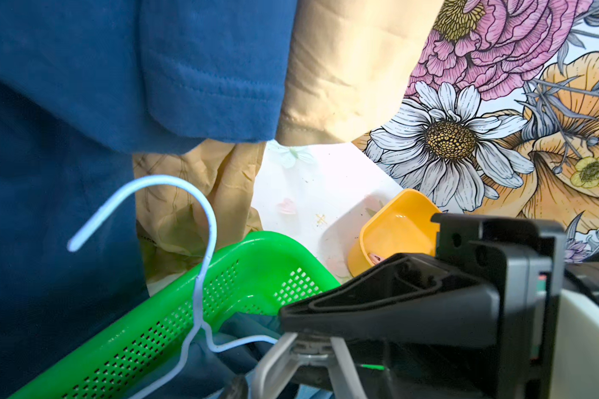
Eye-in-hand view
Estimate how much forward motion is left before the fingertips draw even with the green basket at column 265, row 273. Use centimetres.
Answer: Approx. 24.0 centimetres
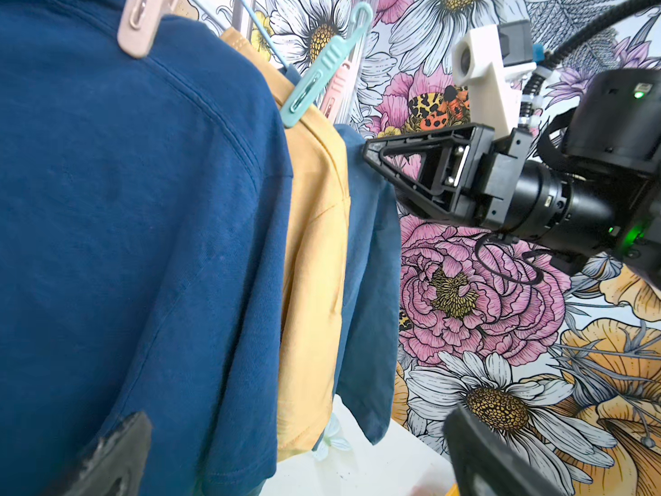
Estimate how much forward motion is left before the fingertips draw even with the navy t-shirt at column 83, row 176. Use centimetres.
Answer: Approx. 9.5 centimetres
